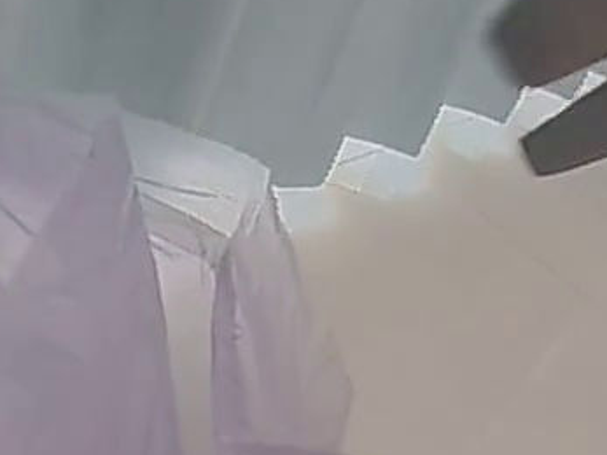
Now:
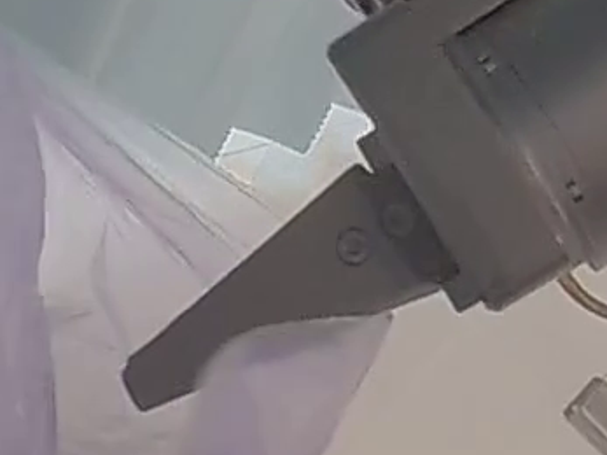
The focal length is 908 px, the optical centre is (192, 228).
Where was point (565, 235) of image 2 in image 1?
moved
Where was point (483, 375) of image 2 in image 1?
out of view
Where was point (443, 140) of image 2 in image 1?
moved
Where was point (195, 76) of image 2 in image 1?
[304, 86]
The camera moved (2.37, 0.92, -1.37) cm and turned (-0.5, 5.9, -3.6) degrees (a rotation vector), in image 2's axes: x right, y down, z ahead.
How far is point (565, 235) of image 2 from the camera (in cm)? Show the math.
Same point in image 1: it moved, so can't triangulate
Estimated depth ≈ 17.0 cm
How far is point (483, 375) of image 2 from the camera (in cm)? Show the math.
Same point in image 1: out of view, so can't triangulate
Estimated depth ≈ 90.5 cm
